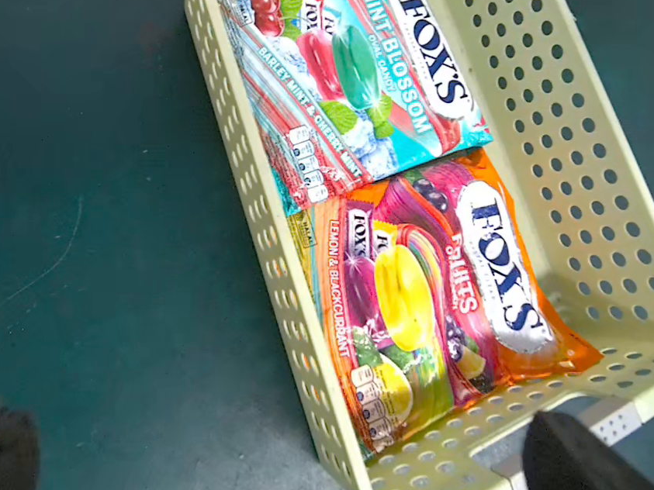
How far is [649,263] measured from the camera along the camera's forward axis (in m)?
0.310

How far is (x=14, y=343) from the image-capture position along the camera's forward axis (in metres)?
0.256

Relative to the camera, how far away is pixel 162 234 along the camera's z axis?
285 millimetres

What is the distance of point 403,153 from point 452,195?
37mm

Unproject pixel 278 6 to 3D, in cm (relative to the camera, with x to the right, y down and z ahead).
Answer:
(-3.0, -13.6, 29.7)

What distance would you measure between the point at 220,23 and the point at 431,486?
219 mm

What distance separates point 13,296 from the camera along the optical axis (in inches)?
10.13

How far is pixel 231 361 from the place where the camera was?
29.3 centimetres

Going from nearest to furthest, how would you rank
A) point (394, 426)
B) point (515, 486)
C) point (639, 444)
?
1. point (515, 486)
2. point (394, 426)
3. point (639, 444)

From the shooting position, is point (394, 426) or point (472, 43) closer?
point (394, 426)

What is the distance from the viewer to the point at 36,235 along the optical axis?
263 millimetres

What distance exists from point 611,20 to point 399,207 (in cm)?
27.2

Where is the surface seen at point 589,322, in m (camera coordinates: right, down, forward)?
(0.162, 0.042, 0.357)

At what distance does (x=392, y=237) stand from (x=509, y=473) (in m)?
0.115

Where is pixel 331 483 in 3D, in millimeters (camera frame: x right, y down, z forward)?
(0, 116, 307)

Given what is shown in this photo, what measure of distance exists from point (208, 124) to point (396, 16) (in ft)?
0.454

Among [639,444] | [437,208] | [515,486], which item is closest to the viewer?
[515,486]

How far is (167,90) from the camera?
0.962 ft

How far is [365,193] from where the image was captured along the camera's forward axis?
30.6cm

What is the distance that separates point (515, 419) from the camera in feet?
0.945

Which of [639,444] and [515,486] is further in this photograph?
[639,444]

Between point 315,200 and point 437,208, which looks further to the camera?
point 437,208

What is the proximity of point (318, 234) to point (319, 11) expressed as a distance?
129mm
